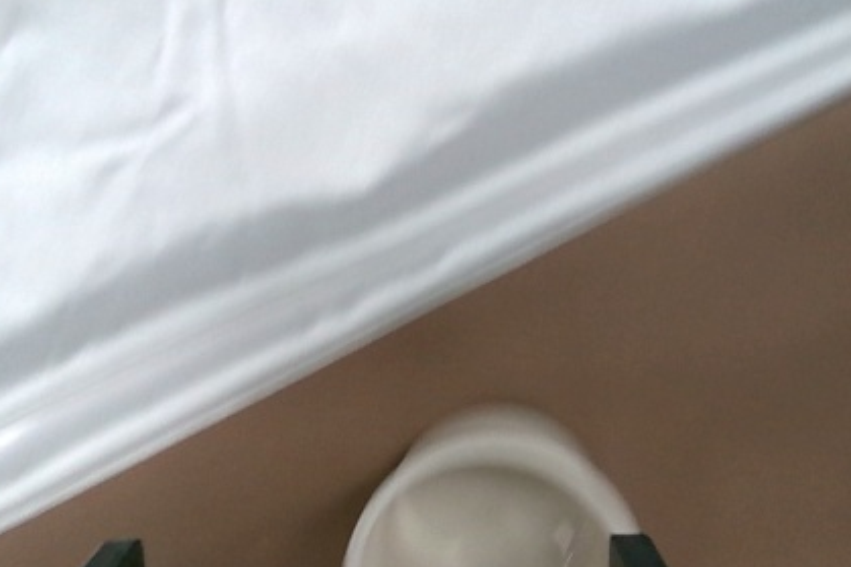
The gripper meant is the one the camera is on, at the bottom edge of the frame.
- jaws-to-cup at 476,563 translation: 3.0 cm right; 8.4 cm down; 15.2 cm forward
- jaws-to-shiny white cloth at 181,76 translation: 9.7 cm left; 11.9 cm up; 19.3 cm forward
